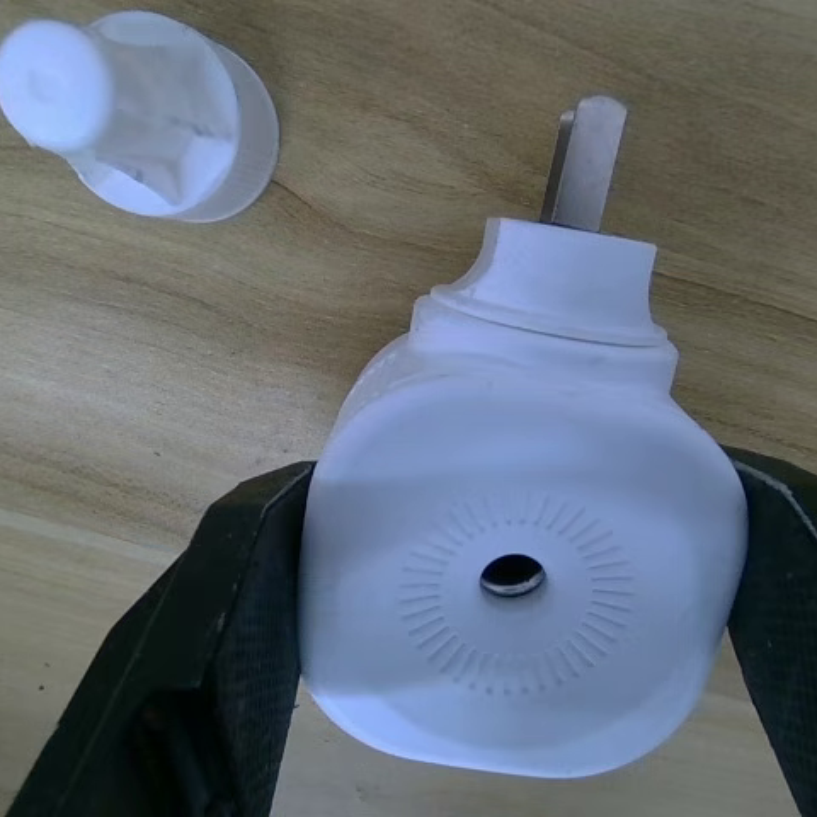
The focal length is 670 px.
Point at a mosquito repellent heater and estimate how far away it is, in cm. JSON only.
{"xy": [521, 581], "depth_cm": 8.5}
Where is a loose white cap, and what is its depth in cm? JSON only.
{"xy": [145, 118], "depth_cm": 8.1}
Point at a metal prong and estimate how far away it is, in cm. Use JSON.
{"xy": [584, 164], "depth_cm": 8.6}
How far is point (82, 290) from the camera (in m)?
0.12
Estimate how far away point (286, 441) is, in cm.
12.3
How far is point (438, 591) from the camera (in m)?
0.08
